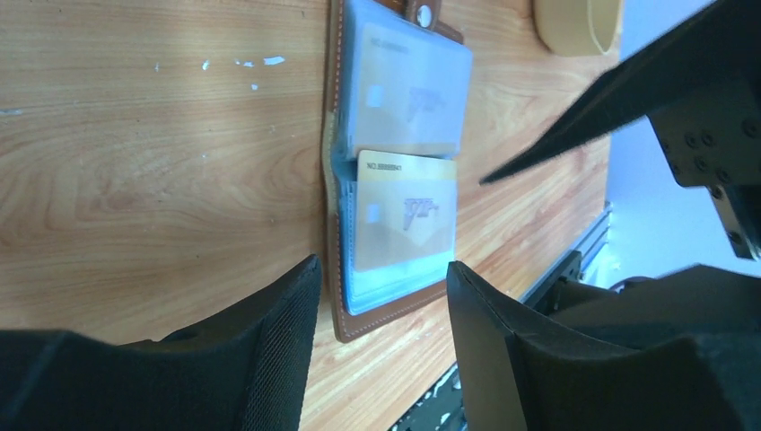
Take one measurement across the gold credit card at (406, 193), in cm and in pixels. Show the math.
Physical size ≈ 5.3 cm
Opposite edges: (404, 261), (408, 155)
Size in the image = √((408 − 404)² + (261 − 155)²) = 106 px
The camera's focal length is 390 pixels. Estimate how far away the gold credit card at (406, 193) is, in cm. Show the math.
Depth = focal length × physical size ÷ size in the image = 390 × 5.3 ÷ 106 = 19.5 cm
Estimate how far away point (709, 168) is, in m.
0.148
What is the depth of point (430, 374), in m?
0.268
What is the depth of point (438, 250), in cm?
22.2
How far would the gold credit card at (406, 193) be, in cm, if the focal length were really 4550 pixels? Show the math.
Depth = focal length × physical size ÷ size in the image = 4550 × 5.3 ÷ 106 = 227.5 cm
